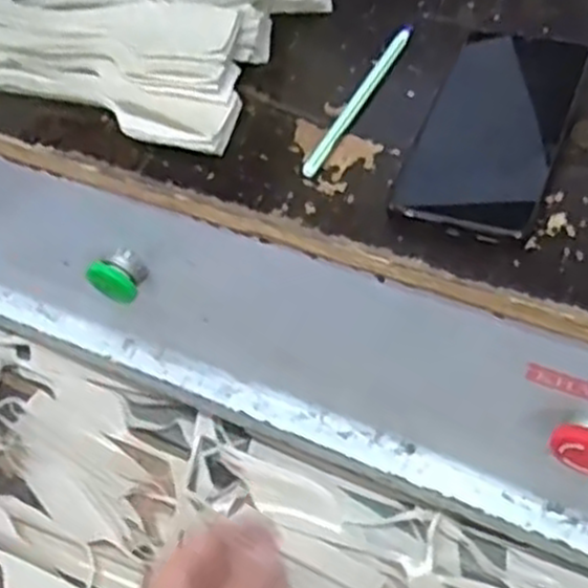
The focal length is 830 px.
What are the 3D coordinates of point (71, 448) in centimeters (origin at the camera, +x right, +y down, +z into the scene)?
(-19.2, 13.3, 70.8)

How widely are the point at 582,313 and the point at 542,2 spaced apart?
25.4 cm

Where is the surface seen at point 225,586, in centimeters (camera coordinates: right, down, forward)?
(-4.1, 17.6, 49.4)

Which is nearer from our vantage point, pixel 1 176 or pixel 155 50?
pixel 155 50

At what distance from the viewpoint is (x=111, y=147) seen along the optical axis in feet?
1.673

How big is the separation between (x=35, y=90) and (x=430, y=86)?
25.6cm

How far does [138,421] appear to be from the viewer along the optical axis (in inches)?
27.89

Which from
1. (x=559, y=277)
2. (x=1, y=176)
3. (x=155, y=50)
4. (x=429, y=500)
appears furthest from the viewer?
(x=1, y=176)

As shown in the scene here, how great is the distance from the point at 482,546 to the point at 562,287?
0.885ft

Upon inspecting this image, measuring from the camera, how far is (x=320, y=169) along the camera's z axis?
18.86 inches

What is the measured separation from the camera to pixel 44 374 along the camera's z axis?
0.743 metres

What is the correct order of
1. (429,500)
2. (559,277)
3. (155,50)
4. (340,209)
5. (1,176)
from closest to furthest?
(559,277) < (340,209) < (155,50) < (429,500) < (1,176)

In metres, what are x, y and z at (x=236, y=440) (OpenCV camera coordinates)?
(-0.048, 0.122, 0.686)

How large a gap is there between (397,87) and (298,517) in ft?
1.075

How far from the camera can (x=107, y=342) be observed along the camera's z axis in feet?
2.286

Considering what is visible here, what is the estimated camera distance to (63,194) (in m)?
0.867

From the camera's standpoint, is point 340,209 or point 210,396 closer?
point 340,209

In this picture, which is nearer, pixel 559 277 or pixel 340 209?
pixel 559 277

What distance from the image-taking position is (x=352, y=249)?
44.4 cm

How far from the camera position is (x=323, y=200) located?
0.466 metres

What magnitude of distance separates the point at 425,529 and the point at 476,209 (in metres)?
0.279

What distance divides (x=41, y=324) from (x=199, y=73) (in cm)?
31.1

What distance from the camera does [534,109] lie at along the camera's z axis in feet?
1.615
